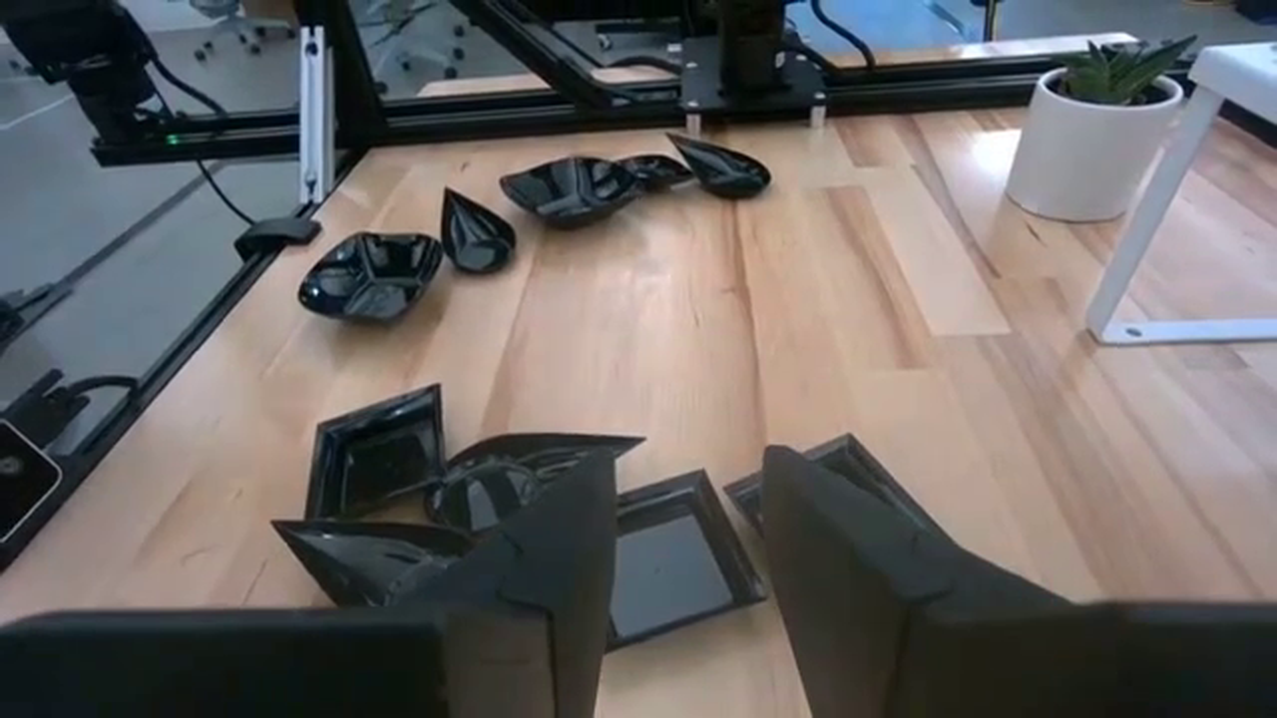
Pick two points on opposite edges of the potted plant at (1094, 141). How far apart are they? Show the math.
Real span ≈ 10.5 cm
Opposite edges: (1072, 220), (1121, 47)
Span in the image = √((1121 - 1072)² + (220 - 47)²) = 180 px
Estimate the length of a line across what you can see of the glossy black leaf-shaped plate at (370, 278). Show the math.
Real span ≈ 7.5 cm
Opposite edges: (304, 278), (431, 278)
Span in the image = 431 - 304 = 127 px
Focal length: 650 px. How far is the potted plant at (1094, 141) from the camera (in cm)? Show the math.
Depth = focal length × real span / span in the image = 650 × 10.5 / 180 = 37.9 cm
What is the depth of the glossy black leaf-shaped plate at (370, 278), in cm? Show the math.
Depth = focal length × real span / span in the image = 650 × 7.5 / 127 = 38.4 cm
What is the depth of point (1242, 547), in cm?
24.0
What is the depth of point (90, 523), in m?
0.298
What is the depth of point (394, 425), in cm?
31.4
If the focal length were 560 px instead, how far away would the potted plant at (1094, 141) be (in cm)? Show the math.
Depth = focal length × real span / span in the image = 560 × 10.5 / 180 = 32.7 cm
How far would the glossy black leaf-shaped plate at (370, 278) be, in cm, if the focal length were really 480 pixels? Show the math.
Depth = focal length × real span / span in the image = 480 × 7.5 / 127 = 28.3 cm
